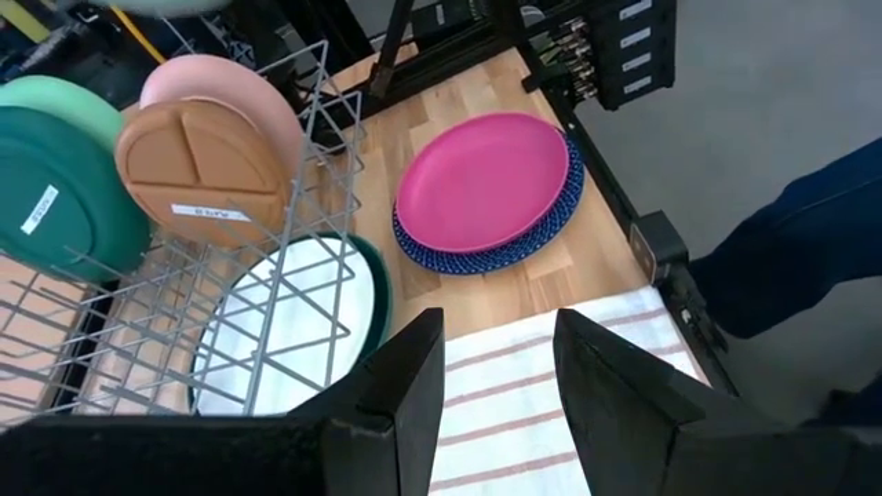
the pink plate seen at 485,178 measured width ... 19.3 cm
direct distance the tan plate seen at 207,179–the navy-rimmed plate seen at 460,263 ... 30.3 cm
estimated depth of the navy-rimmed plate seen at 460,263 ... 44.8 cm
